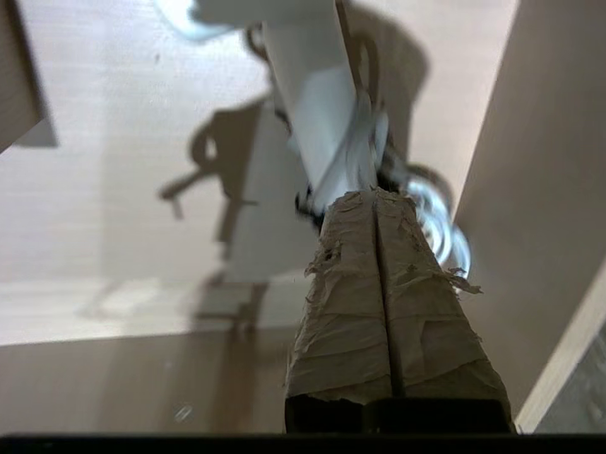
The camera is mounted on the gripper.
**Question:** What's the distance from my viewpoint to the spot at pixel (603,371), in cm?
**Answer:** Around 27.5 centimeters

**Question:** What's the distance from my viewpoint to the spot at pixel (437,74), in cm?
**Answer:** Around 22.2 centimeters

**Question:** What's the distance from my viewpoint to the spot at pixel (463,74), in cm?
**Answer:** Around 21.8 centimeters

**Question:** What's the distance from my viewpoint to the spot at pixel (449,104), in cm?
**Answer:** Around 22.9 centimeters

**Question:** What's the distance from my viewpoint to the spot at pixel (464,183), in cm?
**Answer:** Around 25.5 centimeters

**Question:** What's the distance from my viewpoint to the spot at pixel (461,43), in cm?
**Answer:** Around 20.7 centimeters

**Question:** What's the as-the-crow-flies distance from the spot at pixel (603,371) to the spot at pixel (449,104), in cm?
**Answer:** Around 22.6 centimeters

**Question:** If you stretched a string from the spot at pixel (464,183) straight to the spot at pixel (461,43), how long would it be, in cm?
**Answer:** Around 8.7 centimeters

